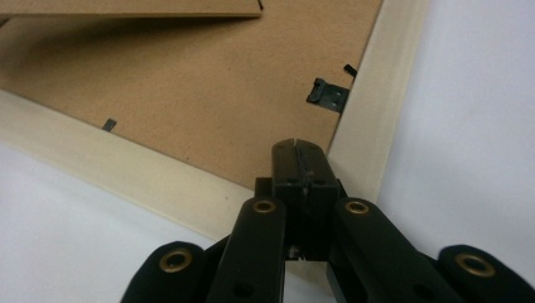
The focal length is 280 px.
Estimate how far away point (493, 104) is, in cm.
14.1
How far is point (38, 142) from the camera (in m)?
0.139
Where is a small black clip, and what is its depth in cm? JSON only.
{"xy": [328, 95], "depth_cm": 14.4}
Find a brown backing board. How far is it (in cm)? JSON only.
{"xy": [189, 95], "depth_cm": 15.4}
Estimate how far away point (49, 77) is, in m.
0.167
